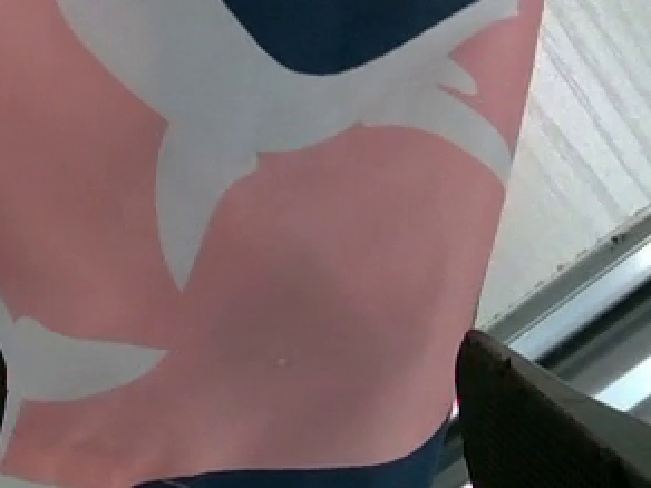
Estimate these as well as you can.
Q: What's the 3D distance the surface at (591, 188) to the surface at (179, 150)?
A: About 10.1 centimetres
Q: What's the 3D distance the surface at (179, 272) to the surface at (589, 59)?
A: About 11.0 centimetres
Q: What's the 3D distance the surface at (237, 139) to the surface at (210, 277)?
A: About 3.3 centimetres
